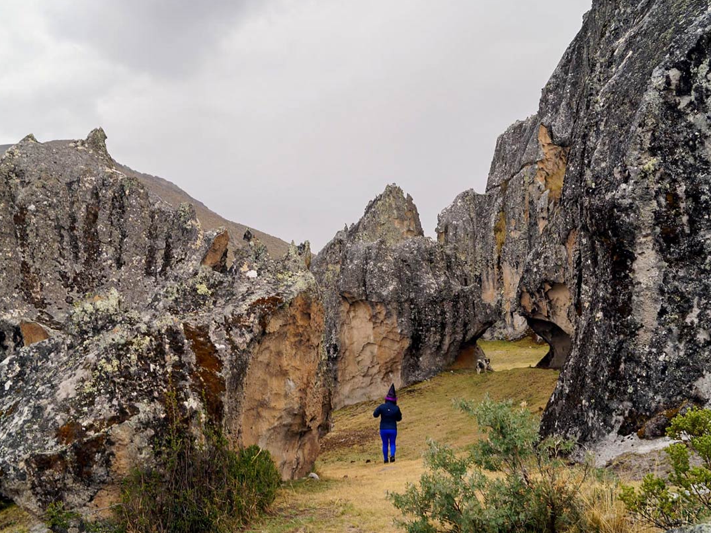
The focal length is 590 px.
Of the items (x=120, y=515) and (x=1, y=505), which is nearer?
(x=120, y=515)

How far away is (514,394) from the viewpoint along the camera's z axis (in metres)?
16.6

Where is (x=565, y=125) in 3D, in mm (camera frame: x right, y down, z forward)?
(8871, -5949, 24923)

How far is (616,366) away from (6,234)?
13.9 m

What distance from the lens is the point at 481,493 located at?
480cm

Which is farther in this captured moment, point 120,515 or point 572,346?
point 572,346

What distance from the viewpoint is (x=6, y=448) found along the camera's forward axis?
19.9ft

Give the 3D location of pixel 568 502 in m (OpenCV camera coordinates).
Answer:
(1.59, 1.77, 4.39)

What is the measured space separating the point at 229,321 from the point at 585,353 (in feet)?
15.7

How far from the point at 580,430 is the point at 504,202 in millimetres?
36182

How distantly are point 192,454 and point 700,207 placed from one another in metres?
6.57

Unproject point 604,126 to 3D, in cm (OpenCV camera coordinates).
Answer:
(359, -201, 851)

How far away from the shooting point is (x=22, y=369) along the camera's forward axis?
23.5ft

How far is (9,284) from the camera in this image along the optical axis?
46.2 ft

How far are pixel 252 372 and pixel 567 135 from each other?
2115cm

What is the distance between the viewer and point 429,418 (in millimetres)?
16874

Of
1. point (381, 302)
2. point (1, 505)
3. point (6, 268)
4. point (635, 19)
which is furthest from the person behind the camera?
point (381, 302)

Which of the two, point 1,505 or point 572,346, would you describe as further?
point 572,346

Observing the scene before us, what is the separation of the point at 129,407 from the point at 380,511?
302 centimetres

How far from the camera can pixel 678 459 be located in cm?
307

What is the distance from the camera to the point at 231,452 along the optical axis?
22.4ft

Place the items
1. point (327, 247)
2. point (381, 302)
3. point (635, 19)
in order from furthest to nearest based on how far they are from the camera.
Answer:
point (327, 247)
point (381, 302)
point (635, 19)

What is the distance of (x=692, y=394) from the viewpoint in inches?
261
